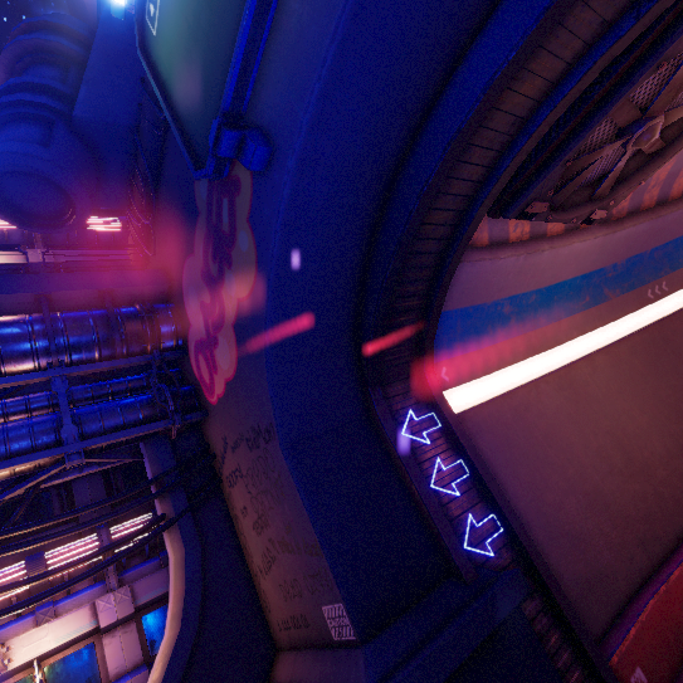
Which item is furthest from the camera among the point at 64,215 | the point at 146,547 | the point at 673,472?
the point at 673,472

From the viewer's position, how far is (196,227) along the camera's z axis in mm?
10513

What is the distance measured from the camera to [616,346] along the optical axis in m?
16.5

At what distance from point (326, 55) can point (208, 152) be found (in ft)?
10.4

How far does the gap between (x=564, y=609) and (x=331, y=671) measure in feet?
17.8

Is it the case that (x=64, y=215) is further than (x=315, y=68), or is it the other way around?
(x=64, y=215)

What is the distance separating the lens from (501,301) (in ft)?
44.5

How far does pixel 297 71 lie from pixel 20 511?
12.0 meters

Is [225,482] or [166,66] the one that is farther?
[225,482]

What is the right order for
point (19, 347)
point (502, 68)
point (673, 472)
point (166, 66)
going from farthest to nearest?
point (673, 472) → point (19, 347) → point (166, 66) → point (502, 68)

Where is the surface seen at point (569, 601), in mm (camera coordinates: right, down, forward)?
(5258, 6015, 9355)

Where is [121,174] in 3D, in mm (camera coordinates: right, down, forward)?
(-7101, -5395, 12938)

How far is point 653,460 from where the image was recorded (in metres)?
14.1

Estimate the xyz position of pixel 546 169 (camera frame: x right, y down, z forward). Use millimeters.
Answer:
(4540, -3815, 8866)

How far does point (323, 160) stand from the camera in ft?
23.3

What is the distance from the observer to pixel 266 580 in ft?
33.8

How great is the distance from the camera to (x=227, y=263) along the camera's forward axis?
9.35 metres

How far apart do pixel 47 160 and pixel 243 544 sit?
1126 cm

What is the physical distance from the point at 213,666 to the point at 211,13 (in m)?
13.7

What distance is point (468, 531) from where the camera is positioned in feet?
31.1

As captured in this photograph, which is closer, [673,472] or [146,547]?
[146,547]

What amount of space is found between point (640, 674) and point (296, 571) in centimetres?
828

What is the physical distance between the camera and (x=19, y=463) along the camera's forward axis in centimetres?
928
